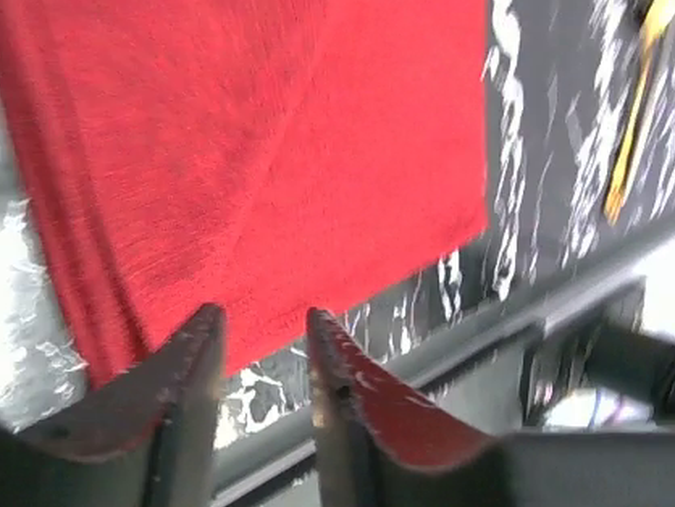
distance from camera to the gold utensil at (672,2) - 49.3 cm
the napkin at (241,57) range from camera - 23.7 cm
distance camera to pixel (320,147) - 27.8 cm
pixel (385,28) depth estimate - 28.9 cm
